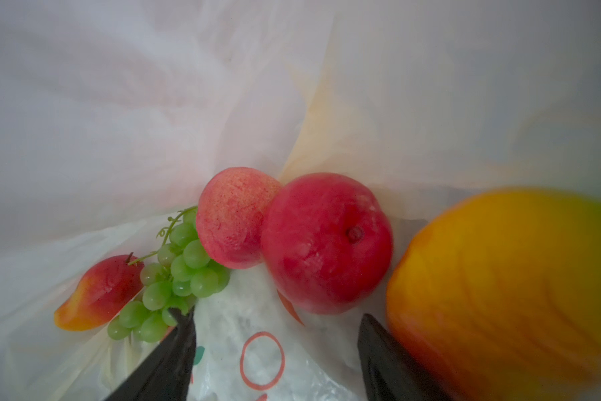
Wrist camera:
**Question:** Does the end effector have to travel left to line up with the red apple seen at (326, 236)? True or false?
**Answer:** False

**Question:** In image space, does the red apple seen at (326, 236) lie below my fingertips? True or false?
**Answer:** False

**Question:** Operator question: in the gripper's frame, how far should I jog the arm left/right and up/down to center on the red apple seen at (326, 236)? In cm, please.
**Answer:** right: 1.9; up: 3.5

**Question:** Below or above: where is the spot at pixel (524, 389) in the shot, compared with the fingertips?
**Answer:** Below

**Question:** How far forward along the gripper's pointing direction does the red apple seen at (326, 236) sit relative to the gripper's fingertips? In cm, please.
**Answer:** 1.2

